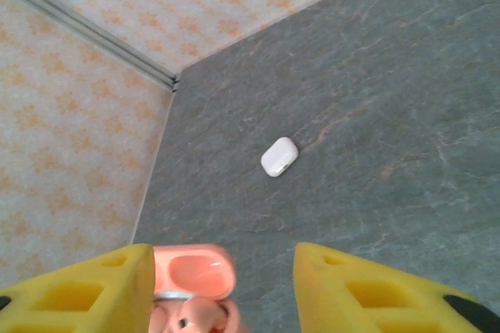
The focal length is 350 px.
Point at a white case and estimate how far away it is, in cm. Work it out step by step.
Location: (279, 156)
Edges: (265, 171), (293, 142)
Size in the image = sqrt((293 - 265)**2 + (171 - 142)**2) = 40 px
Physical size ~ 6.1 cm
Depth = focal length * physical size / size in the image = 350 * 6.1 / 40 = 53.4 cm
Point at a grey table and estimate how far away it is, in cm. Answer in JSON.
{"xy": [396, 96], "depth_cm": 43.6}
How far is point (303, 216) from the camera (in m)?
0.462
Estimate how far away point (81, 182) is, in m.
0.787
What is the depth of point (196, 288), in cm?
14.0
